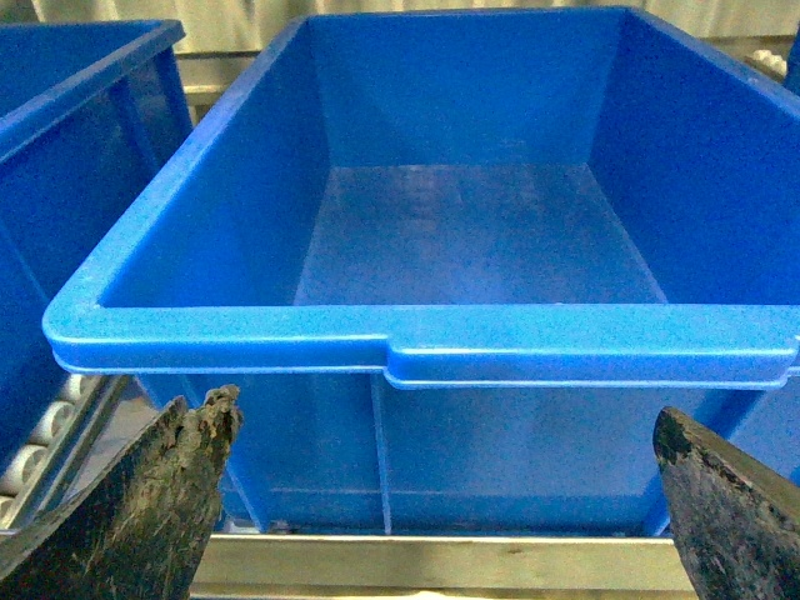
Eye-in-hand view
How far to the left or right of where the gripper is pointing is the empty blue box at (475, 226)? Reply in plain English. The TCP must translate sideways to align with the empty blue box at (475, 226), by 6.8 cm to the right.
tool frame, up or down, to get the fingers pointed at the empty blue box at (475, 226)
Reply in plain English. In the gripper's frame, pointing straight at the empty blue box at (475, 226) requires the gripper to move down.
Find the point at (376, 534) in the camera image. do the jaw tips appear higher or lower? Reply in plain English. In the camera image, the jaw tips appear higher than the point at (376, 534).
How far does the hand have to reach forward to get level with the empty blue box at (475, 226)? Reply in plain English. For the fingertips to be even with the empty blue box at (475, 226), the arm must advance 40.9 cm.
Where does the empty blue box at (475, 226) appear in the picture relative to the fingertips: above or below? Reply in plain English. In the picture, the empty blue box at (475, 226) is above the fingertips.
